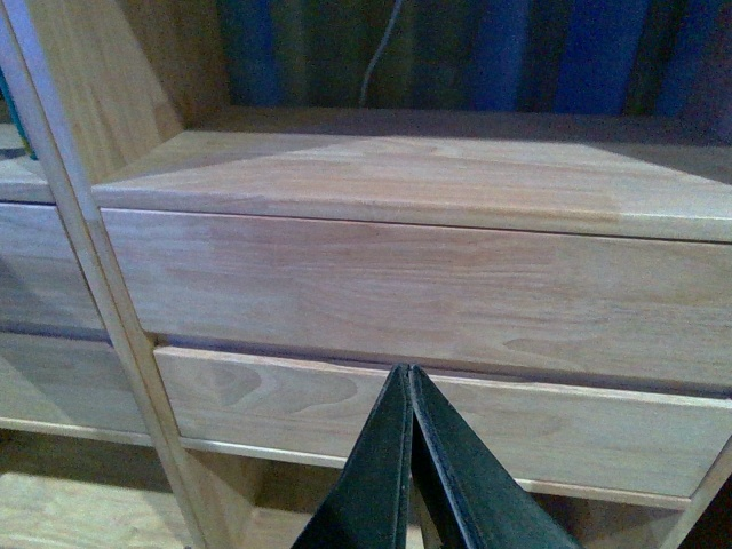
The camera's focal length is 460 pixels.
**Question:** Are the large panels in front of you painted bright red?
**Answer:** No, they aren't.

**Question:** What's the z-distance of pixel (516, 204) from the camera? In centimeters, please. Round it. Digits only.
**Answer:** 32

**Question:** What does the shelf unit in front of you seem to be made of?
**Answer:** Light-coloured wood

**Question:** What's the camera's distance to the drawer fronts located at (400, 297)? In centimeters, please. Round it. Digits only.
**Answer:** 37

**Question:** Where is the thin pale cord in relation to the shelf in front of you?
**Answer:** The thin pale cord is at the back of the shelf, against the dark blue background.

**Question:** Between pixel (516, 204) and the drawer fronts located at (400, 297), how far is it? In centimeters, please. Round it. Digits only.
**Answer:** 11

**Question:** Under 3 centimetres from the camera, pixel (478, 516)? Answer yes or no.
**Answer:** no

